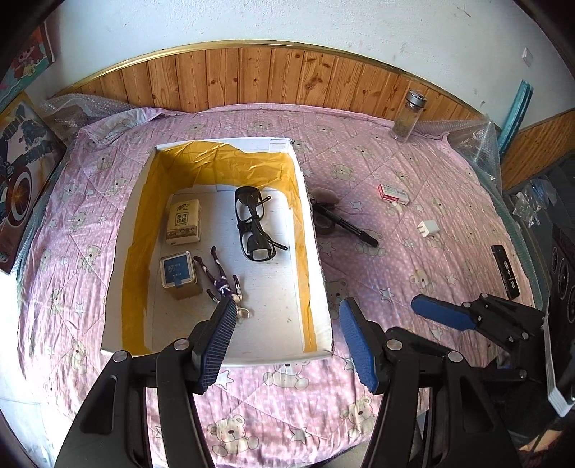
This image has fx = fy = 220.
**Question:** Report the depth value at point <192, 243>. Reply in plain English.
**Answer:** Point <192, 243> is at a depth of 338 mm.

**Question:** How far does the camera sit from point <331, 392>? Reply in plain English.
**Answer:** The scene depth at point <331, 392> is 249 mm.

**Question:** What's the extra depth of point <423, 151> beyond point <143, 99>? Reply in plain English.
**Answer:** Point <423, 151> is more remote from the camera than point <143, 99> by 146 mm.

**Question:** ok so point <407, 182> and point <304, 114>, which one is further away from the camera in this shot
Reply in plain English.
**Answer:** From the camera's viewpoint, the farther of point <407, 182> and point <304, 114> is point <304, 114>.

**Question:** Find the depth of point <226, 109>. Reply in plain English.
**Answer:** Looking through the camera, point <226, 109> is about 569 mm away.

